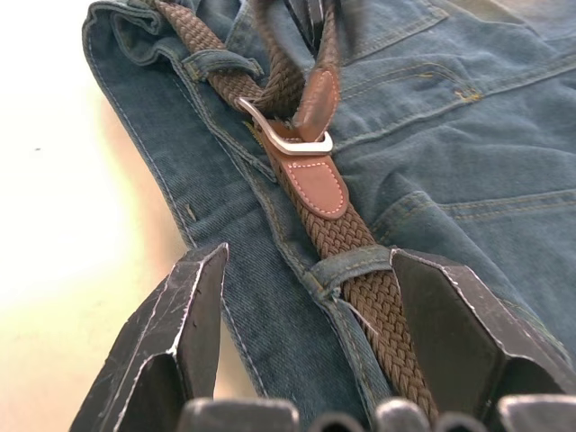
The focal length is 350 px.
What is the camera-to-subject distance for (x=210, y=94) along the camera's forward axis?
0.187 metres

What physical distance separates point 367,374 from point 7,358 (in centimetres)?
12.8

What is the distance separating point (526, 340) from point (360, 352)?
68 millimetres

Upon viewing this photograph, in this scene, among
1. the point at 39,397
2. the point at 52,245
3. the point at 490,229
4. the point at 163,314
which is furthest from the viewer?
the point at 490,229

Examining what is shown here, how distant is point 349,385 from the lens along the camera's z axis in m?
0.123

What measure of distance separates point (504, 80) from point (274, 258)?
0.689ft

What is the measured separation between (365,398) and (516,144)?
0.180m

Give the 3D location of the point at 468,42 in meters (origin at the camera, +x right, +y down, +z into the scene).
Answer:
(0.136, -0.131, 0.263)

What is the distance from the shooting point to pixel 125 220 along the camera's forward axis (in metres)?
0.158

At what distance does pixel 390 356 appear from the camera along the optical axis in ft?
0.393

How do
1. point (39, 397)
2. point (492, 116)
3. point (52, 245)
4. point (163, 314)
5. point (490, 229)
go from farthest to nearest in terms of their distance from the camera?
1. point (492, 116)
2. point (490, 229)
3. point (52, 245)
4. point (39, 397)
5. point (163, 314)

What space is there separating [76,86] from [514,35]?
1.021 feet

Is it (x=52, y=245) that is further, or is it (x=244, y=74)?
(x=244, y=74)

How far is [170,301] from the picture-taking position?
2.73 inches

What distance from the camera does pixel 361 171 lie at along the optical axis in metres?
0.183

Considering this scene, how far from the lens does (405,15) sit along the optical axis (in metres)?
0.271

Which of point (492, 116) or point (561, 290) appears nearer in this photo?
point (561, 290)

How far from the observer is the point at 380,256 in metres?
0.142

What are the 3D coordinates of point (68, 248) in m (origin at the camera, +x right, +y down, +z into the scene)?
(-0.094, 0.014, 0.149)

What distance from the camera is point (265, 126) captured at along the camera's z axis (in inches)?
6.48

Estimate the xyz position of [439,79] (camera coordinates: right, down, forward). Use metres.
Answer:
(0.100, -0.091, 0.232)
